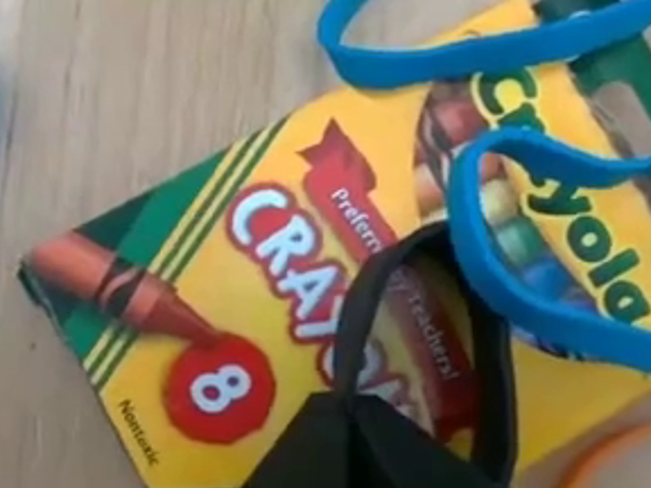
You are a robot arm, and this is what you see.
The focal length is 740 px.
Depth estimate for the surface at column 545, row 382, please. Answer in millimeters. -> Along the camera's viewing axis, the surface at column 545, row 382 is 123 millimeters out.
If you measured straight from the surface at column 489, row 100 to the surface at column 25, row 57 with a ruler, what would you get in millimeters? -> Between the surface at column 489, row 100 and the surface at column 25, row 57, the distance is 83 millimeters.
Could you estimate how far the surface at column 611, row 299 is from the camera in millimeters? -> From the lens, the surface at column 611, row 299 is about 126 millimeters away.
